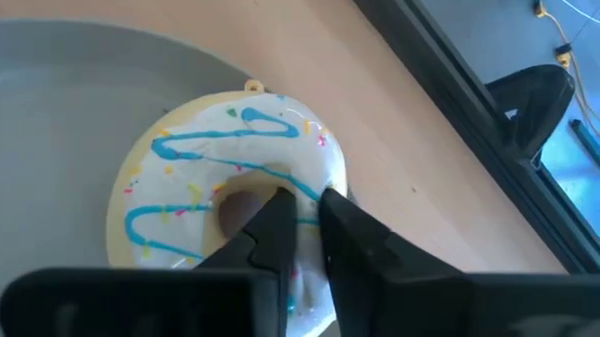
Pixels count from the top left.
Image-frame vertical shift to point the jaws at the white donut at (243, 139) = Up.
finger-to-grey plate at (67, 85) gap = 3.7 inches.
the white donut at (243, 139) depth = 4.1 inches.
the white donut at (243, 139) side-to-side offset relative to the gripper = Left by 0.8 inches.
